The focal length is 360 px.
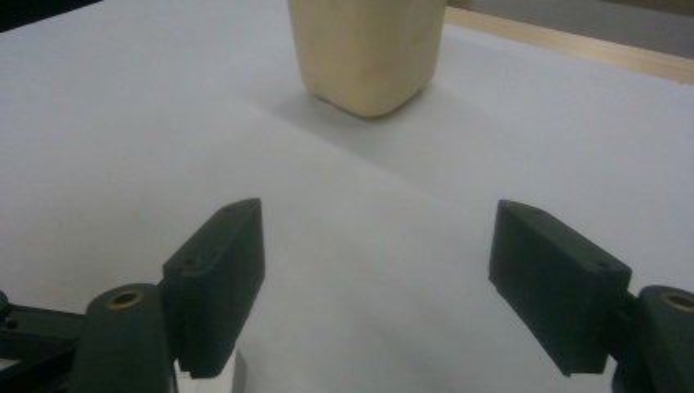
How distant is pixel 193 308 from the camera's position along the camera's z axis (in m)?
0.066

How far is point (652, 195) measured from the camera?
20.0cm

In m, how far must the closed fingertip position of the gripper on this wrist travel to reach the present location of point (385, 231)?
0.079

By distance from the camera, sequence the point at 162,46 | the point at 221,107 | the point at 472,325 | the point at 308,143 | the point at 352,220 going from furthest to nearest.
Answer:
the point at 162,46
the point at 221,107
the point at 308,143
the point at 352,220
the point at 472,325

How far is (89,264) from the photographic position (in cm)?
18.2

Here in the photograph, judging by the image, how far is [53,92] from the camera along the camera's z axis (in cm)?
30.1

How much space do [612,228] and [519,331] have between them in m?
0.085

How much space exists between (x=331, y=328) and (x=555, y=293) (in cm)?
10.3

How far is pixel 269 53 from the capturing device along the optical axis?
1.088ft

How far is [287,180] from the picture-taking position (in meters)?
0.218

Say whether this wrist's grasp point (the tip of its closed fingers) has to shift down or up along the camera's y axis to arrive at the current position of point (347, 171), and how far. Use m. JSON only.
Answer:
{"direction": "up", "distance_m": 0.022}

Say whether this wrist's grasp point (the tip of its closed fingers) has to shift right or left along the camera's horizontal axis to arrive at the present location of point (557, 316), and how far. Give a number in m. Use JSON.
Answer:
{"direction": "right", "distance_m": 0.036}

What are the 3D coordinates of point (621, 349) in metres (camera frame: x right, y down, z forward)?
(0.051, 0.028, 0.065)

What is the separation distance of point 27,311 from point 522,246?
148 millimetres

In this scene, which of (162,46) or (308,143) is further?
(162,46)

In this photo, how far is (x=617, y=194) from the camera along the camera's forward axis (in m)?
0.201

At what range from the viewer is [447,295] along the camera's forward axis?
0.164 metres

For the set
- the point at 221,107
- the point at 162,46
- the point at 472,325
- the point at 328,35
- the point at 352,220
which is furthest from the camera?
the point at 162,46

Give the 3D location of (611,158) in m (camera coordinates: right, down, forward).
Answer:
(0.166, -0.024, 0.222)

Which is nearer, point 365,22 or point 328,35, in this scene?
point 365,22

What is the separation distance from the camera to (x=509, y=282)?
0.090 m

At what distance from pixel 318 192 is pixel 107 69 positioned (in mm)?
259

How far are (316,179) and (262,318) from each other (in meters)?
0.090

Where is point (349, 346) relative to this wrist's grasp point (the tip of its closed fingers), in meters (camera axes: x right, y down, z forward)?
(-0.008, 0.057, 0.038)

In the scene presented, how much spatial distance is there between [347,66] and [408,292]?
0.471 feet

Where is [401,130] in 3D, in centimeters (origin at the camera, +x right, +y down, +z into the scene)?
(3.8, -4.6, 24.7)

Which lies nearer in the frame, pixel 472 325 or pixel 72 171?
pixel 472 325
